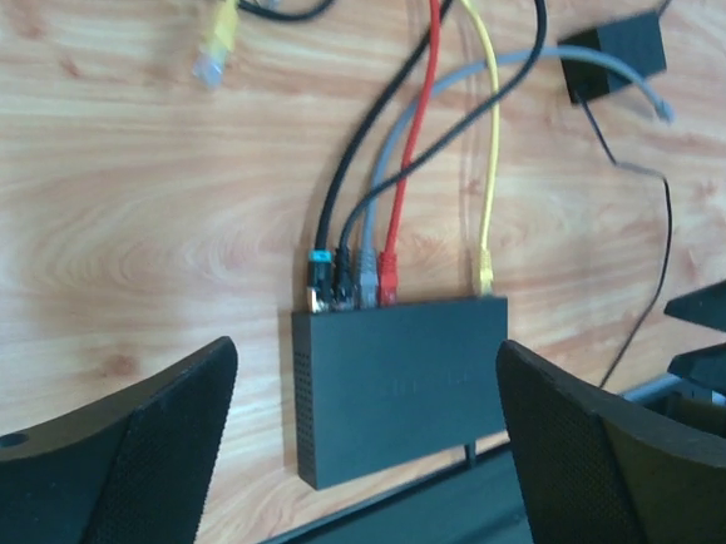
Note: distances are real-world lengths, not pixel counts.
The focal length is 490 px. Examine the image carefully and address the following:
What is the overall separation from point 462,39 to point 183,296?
0.268 m

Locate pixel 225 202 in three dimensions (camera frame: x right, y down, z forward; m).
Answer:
(-0.074, -0.037, 0.265)

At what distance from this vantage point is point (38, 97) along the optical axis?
219 millimetres

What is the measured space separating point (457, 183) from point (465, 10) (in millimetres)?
129

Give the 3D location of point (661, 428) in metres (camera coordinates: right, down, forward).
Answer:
(0.051, 0.027, 0.082)

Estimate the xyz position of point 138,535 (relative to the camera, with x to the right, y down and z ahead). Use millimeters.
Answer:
(-40, 47, 86)

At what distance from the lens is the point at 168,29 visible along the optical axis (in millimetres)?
248

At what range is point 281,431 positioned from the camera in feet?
0.928

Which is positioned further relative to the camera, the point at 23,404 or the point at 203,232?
the point at 203,232

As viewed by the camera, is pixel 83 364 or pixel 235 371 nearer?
pixel 235 371

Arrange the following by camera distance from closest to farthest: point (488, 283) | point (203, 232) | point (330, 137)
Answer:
1. point (203, 232)
2. point (330, 137)
3. point (488, 283)

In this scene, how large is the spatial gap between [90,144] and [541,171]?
0.330 m

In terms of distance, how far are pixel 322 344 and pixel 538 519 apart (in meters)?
0.172

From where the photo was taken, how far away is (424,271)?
13.36 inches

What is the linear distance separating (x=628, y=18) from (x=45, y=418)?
507 millimetres

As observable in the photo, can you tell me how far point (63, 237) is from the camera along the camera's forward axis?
0.224 meters

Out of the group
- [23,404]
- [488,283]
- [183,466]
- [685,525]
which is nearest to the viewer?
[685,525]

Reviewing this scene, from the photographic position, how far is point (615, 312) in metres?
0.470

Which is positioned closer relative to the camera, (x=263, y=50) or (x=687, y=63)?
(x=263, y=50)

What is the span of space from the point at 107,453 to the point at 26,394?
18.1 cm

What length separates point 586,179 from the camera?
0.443 metres

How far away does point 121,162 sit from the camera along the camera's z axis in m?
0.237

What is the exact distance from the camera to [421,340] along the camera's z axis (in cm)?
30.8
